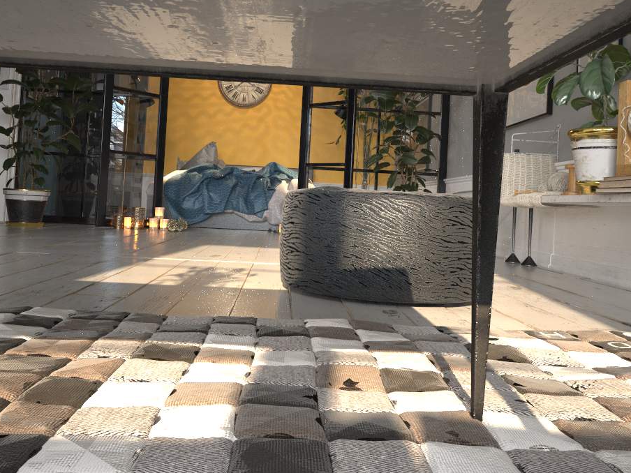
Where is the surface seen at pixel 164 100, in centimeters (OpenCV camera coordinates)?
(-140, -126, 563)

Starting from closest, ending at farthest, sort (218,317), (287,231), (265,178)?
1. (218,317)
2. (287,231)
3. (265,178)

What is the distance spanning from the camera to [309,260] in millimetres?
1915

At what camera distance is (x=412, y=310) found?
5.91 feet

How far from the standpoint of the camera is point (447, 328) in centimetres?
145

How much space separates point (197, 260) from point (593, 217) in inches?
76.6

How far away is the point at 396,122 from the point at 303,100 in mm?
1013

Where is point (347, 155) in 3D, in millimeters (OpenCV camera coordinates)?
(284, -706, 5368)

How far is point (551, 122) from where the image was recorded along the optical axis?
356 centimetres

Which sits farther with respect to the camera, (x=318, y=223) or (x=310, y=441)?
(x=318, y=223)

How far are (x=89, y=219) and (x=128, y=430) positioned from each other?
17.4 ft

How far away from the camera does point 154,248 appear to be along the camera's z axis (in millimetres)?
3500

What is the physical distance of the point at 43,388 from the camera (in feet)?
2.82

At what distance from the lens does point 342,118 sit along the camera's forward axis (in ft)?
17.8

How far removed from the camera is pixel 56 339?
3.75 ft

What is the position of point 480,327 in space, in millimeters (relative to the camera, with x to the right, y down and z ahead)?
(213, 117, 809)

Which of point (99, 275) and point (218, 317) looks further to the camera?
point (99, 275)

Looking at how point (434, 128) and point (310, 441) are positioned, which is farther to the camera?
point (434, 128)

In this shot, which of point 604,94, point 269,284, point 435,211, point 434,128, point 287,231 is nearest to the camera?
point 435,211

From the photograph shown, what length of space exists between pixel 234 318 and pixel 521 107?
3.15 metres

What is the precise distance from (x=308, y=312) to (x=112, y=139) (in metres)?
4.13

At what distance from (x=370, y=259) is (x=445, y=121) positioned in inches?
169

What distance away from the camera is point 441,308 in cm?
189
